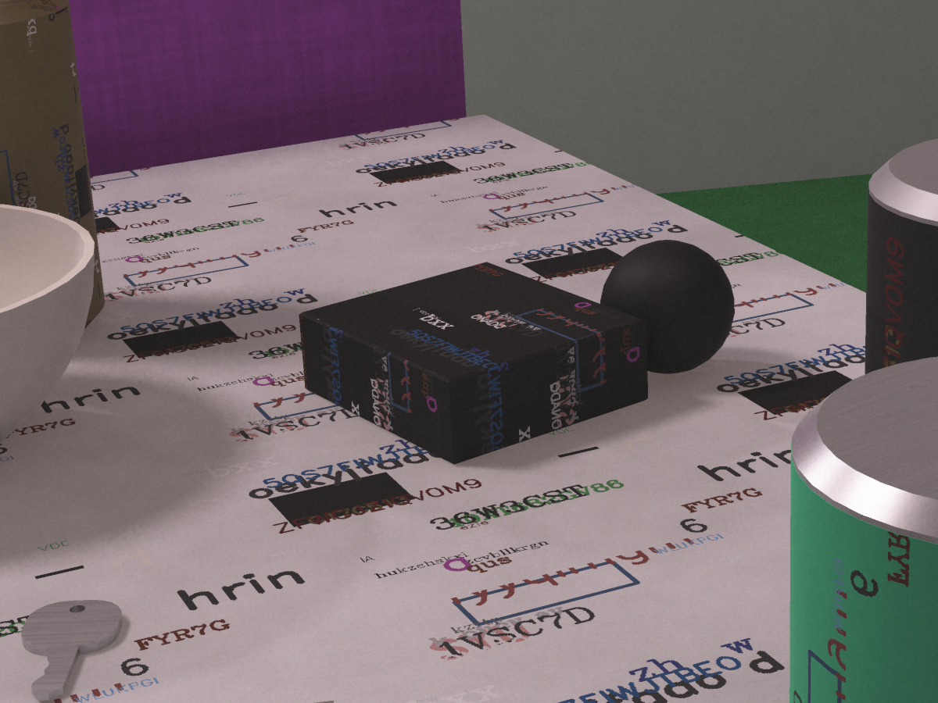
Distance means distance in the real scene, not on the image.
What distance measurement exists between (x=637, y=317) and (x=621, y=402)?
2.8 centimetres

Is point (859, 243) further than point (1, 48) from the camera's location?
Yes

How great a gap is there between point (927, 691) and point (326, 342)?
1.168 ft

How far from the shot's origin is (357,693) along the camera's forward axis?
1.552 feet

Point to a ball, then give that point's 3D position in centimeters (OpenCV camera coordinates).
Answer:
(674, 302), at (6.4, -1.5, 63.0)

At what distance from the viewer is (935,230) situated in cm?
40.0

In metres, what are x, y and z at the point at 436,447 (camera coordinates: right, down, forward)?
(-0.010, 0.028, 0.599)

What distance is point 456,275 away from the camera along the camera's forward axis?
0.675 m

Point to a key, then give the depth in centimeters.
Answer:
(68,638), 50.0 centimeters

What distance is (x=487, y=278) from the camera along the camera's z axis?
670 millimetres

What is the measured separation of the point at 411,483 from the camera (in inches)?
22.98

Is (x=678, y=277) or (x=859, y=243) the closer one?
(x=678, y=277)

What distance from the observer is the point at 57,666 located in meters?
0.487

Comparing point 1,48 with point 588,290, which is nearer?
point 1,48

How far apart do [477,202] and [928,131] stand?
136.92 inches

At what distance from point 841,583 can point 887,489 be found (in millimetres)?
18

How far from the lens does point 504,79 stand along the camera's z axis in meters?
4.001

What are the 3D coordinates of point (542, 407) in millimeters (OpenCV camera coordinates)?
(22, 17, 609)

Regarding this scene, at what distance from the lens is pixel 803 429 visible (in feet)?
1.087
